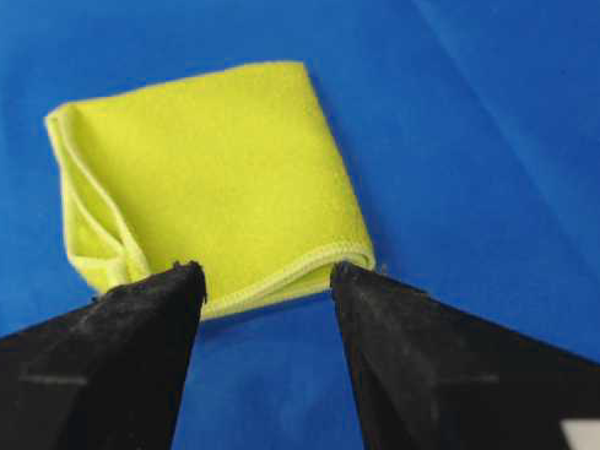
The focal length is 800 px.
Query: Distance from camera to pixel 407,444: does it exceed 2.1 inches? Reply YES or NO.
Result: YES
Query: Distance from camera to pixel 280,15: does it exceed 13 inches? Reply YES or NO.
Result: YES
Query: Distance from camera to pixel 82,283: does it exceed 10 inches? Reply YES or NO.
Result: YES
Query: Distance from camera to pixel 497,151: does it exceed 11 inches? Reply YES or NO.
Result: YES
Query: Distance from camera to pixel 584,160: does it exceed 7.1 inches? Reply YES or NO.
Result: YES
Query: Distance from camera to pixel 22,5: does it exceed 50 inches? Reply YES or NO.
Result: NO
